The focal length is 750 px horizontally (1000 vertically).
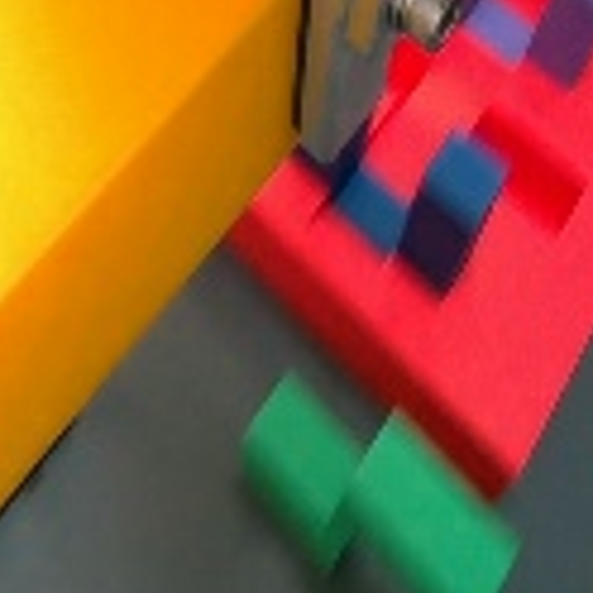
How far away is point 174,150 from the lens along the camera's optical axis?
0.120m

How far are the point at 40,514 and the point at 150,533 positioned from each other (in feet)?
0.189

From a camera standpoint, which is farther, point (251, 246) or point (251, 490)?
point (251, 246)

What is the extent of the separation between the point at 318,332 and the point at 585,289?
5.52 inches

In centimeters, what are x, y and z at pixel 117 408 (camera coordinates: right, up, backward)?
(-9.8, -4.6, -40.8)

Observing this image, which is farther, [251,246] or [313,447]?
[251,246]

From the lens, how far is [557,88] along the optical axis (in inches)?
17.56

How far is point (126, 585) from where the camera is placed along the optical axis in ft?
1.246

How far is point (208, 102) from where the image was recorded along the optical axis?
12.2 cm

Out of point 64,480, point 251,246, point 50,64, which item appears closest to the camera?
point 50,64

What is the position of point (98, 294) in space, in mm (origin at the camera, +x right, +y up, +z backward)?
(-33, 0, -123)

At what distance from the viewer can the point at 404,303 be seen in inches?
15.27

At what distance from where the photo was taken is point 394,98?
17.13 inches

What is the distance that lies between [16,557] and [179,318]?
12.8 centimetres

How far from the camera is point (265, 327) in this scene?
1.423ft

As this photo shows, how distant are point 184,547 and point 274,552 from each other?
46 mm

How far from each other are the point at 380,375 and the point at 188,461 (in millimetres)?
107

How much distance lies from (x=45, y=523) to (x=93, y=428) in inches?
1.73

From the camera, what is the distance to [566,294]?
1.312 feet

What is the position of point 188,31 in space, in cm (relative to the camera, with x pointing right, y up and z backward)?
(-1.8, 3.3, -12.0)

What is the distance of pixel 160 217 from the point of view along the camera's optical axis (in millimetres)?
128

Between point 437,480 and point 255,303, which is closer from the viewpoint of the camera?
point 437,480

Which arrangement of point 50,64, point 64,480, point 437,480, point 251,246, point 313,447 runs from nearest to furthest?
point 50,64, point 437,480, point 313,447, point 64,480, point 251,246
